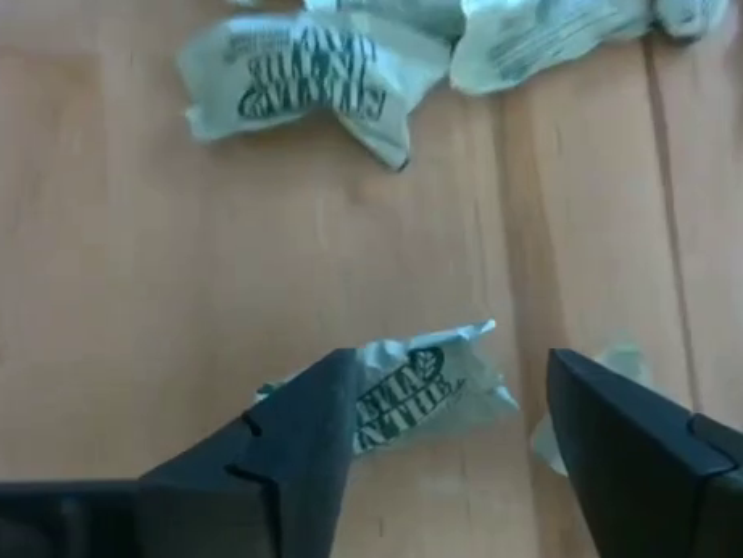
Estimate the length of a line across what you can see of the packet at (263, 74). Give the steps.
True span ≈ 5.3 cm
Endpoints: (177, 62), (421, 97)
Span in pixels = √((421 − 177)² + (97 − 62)²) = 246 px
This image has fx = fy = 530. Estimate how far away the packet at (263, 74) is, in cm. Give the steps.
Depth = focal length × true span / span in pixels = 530 × 5.3 / 246 = 11.4 cm
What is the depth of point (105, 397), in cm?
10.8
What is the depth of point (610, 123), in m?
0.133
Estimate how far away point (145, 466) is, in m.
0.107
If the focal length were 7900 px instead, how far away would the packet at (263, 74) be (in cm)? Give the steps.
Depth = focal length × true span / span in pixels = 7900 × 5.3 / 246 = 170.2 cm
